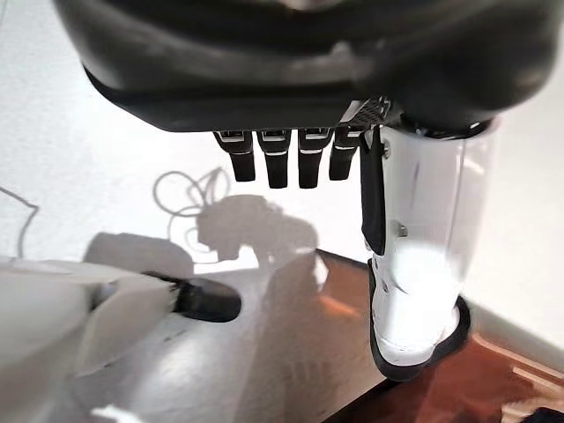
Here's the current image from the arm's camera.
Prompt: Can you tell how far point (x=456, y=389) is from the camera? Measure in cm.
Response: about 21.6 cm

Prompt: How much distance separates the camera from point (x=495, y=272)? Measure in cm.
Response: about 56.4 cm

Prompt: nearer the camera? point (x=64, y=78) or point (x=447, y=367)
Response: point (x=447, y=367)

